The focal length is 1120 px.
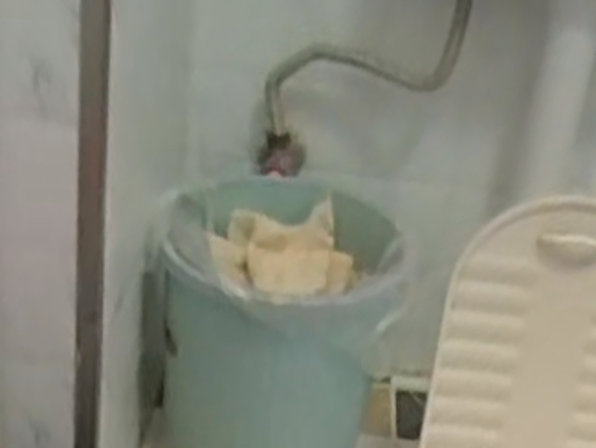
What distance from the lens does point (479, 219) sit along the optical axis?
4.092 feet

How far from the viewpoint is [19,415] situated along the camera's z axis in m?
0.92

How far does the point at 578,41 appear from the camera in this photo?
1.10 metres

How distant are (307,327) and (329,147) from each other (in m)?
0.29

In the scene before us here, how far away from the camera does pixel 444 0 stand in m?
1.09

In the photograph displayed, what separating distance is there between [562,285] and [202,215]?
1.278 ft

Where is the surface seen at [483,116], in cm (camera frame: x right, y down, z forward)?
(19.7, -11.4, 118.7)

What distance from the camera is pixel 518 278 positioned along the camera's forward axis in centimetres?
99.2

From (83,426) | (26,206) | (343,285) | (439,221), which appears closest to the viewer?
(26,206)

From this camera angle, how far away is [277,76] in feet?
3.82

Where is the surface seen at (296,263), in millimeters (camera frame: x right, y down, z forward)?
(-2, 40, 1154)

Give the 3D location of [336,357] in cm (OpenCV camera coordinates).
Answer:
(3.6, 12.5, 105.9)

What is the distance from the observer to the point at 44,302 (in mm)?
855

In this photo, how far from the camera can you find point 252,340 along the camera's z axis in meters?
1.01

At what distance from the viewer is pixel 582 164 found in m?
1.19

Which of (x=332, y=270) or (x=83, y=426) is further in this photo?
(x=332, y=270)

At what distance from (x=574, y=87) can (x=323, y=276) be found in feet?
1.06

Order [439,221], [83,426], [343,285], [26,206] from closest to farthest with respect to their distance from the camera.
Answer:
[26,206] → [83,426] → [343,285] → [439,221]

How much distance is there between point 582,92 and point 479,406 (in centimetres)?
34.4

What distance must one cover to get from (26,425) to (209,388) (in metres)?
0.19

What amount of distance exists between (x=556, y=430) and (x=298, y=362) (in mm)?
254

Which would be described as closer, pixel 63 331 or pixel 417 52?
pixel 63 331

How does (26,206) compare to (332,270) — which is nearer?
(26,206)
